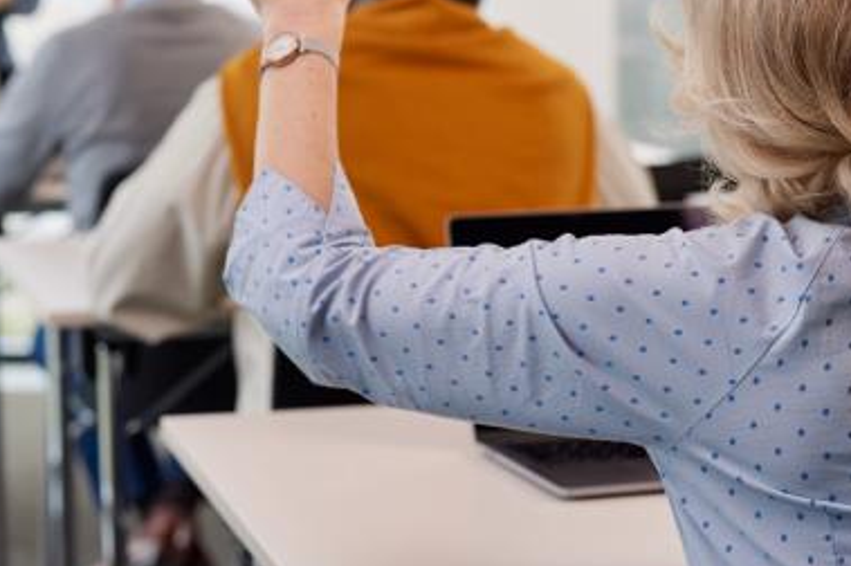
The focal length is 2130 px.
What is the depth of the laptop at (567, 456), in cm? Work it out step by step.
Edge pixels: (571, 211), (571, 500)
Real size ≈ 28.1 cm
Apparent size = 500 - 211 = 289 px
Distance = focal length · real size / apparent size = 2130 · 28.1 / 289 = 207.1 cm
